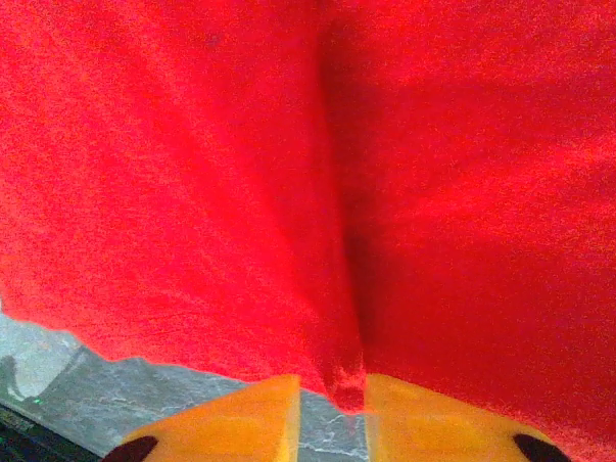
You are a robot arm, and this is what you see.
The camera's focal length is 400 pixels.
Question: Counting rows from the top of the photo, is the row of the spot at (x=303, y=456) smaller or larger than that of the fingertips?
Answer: Larger.

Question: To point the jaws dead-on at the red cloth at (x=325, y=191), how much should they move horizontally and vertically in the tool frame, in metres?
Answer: left: 0.002, up: 0.040

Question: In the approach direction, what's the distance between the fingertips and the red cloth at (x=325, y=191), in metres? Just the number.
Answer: 0.026

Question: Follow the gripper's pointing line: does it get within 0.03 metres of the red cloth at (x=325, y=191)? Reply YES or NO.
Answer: NO.

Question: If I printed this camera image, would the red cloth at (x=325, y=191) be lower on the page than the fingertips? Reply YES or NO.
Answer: NO.

